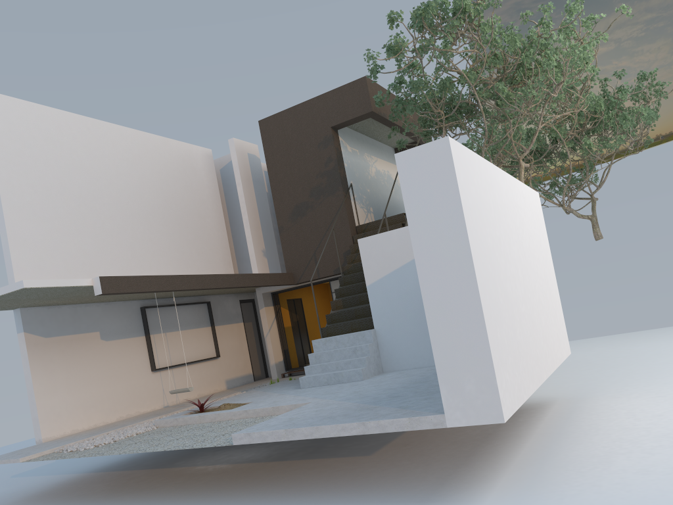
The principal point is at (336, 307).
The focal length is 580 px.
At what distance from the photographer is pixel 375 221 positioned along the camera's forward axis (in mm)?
12070

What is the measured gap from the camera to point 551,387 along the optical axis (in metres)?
9.55

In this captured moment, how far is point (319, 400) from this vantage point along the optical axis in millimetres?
7424

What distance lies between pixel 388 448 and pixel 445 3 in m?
6.74

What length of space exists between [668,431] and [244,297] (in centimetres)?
1035

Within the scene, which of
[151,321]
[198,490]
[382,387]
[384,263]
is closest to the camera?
[198,490]

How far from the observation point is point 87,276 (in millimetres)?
10510

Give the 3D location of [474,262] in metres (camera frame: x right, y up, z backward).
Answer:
(1.12, 0.36, -4.70)

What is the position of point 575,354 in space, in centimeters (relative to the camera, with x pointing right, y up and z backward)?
(549, -107, -1334)

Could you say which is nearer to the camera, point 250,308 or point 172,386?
point 172,386

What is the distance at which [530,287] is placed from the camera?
656 cm

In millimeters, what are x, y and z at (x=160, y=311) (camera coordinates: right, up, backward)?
(-3605, -81, -11855)

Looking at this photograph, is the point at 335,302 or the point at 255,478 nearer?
the point at 255,478

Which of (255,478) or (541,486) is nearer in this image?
(541,486)

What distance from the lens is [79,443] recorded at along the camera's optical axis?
332 inches

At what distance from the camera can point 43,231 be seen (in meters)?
9.92

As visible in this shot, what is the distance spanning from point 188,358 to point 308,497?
23.3 feet

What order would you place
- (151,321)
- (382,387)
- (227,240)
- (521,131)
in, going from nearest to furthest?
1. (382,387)
2. (521,131)
3. (151,321)
4. (227,240)

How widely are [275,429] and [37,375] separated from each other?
554 centimetres

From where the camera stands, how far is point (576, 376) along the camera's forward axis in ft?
33.4

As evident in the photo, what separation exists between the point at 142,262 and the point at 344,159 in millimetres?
4734

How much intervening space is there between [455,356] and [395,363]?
468 centimetres

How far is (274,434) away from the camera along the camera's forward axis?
5738 mm
